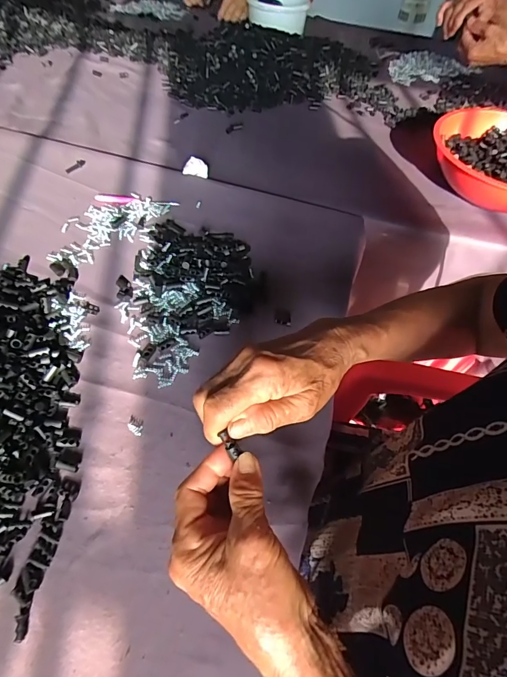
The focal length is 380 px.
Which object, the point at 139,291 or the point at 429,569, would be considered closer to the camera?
the point at 429,569

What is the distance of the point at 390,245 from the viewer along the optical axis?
24.05 inches

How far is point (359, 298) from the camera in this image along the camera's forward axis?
69.8 cm

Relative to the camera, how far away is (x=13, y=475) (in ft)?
1.018

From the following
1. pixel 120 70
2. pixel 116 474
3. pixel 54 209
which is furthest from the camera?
pixel 120 70

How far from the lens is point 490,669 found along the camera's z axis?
0.155 metres

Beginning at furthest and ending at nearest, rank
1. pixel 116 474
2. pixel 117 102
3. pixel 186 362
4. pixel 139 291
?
1. pixel 117 102
2. pixel 139 291
3. pixel 186 362
4. pixel 116 474

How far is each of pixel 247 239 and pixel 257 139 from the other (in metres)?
0.285

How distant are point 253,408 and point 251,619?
0.369ft

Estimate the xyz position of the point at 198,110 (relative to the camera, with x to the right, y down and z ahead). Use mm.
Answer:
(-110, -457, 754)

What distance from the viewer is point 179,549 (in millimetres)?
216

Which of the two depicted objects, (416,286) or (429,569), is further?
(416,286)

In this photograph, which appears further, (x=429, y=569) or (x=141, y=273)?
(x=141, y=273)

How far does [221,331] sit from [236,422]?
0.187 meters

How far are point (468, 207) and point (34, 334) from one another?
0.666m

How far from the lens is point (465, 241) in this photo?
1.926 feet

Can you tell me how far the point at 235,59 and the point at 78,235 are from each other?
57.3 centimetres

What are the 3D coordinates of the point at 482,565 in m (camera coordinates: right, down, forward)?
(0.110, 0.109, 0.184)

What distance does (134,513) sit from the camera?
0.317m

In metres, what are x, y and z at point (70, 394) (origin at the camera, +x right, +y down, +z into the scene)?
(-0.178, 0.054, 0.369)

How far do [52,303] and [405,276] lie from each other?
541 millimetres

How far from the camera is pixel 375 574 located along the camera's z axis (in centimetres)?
26.3

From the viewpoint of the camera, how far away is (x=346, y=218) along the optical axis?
580 millimetres
